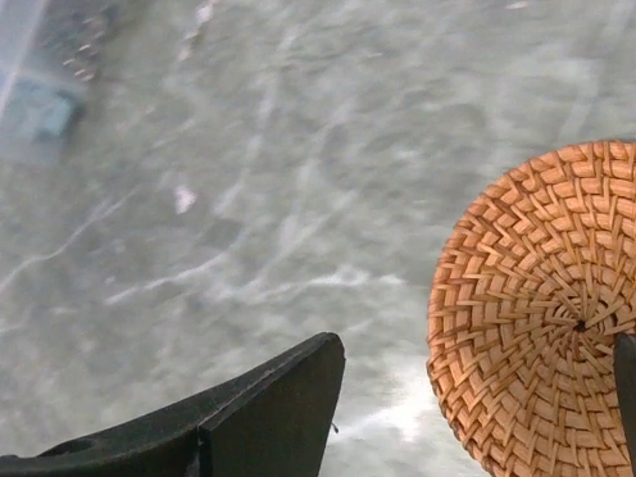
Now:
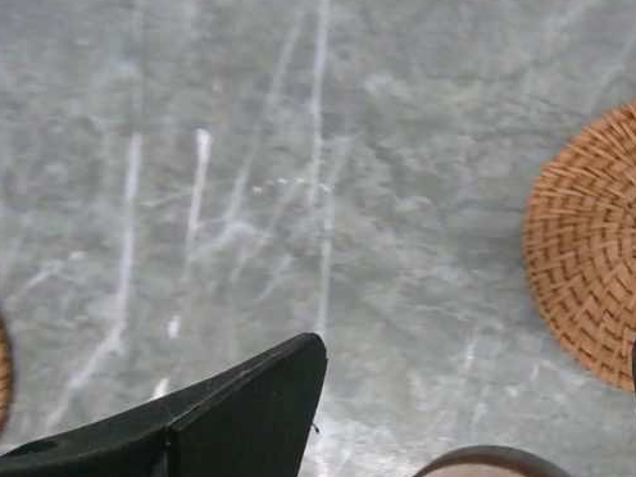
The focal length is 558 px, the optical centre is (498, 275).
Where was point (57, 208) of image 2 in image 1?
[389, 207]
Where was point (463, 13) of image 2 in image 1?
out of view
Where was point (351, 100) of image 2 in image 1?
out of view
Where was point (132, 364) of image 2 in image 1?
[419, 462]
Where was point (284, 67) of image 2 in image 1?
out of view
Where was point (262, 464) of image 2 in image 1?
on the gripper
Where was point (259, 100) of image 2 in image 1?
out of view
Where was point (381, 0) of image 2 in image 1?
out of view
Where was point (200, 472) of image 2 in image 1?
on the gripper
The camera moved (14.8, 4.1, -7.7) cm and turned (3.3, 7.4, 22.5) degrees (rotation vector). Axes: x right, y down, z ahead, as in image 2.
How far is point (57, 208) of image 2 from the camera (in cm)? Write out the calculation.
Match in image 1: (389, 207)
Lens distortion: too large to triangulate
Depth by eye ≈ 26.8 cm
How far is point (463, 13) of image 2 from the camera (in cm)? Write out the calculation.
Match in image 1: out of view, so can't triangulate
Depth by eye ≈ 20.2 cm
